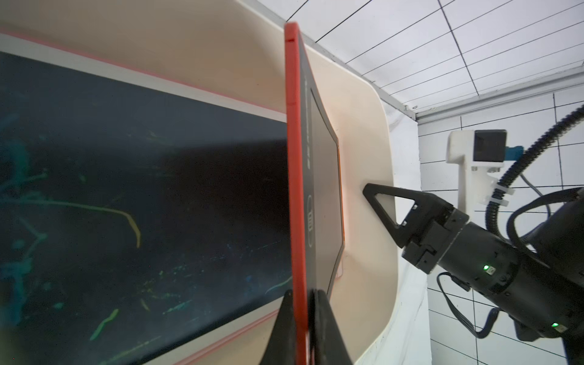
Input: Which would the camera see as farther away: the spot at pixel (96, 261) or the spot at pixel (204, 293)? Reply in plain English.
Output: The spot at pixel (204, 293) is the more distant one.
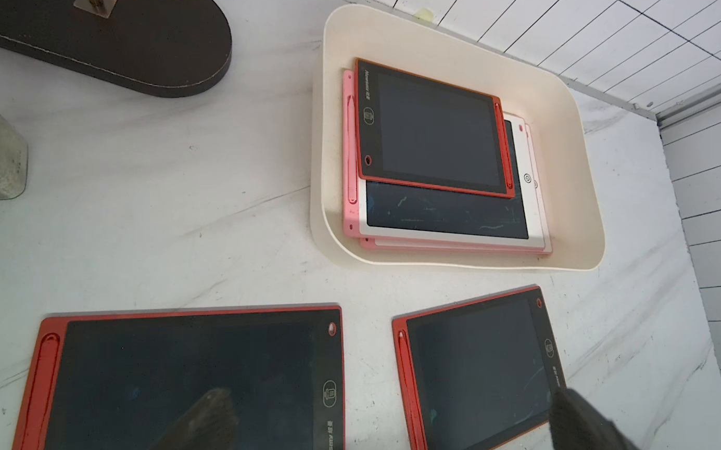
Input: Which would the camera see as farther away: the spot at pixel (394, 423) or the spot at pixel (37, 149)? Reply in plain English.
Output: The spot at pixel (394, 423) is the more distant one.
